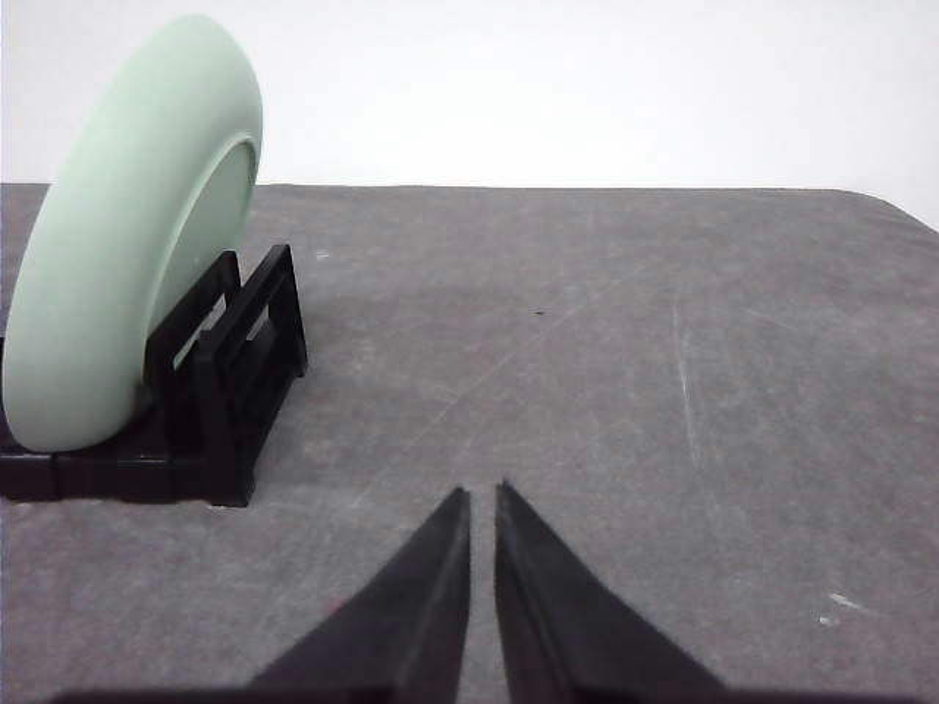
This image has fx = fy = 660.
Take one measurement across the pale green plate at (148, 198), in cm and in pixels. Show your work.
Actual size: about 17.2 cm
Edges: (16, 438), (239, 48)
Apparent size = sqrt((239 - 16)^2 + (438 - 48)^2) = 449 px
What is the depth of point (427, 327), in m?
0.438
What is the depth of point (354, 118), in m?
0.669
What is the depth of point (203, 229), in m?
0.278
